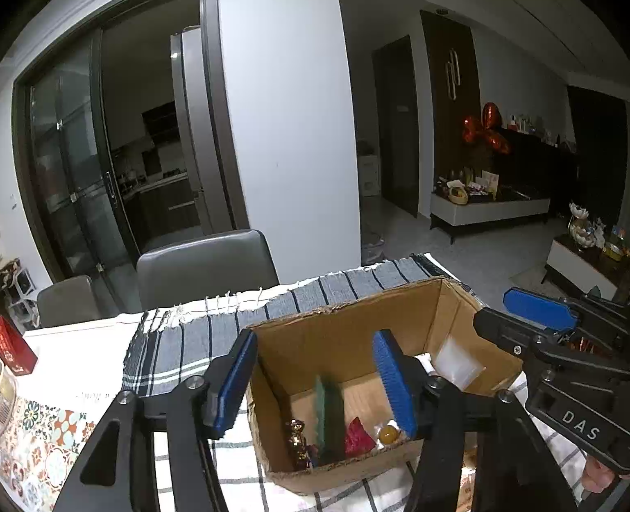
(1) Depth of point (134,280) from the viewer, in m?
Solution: 1.33 metres
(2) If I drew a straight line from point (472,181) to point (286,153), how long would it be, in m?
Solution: 1.93 metres
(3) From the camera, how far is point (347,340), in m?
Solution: 0.26 metres
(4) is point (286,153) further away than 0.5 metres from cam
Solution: yes
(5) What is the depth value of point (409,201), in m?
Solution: 2.73 metres
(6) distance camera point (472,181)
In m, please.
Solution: 2.05 metres
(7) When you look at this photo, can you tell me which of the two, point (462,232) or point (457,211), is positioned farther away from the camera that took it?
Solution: point (462,232)
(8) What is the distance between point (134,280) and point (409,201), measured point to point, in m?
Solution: 2.78 metres
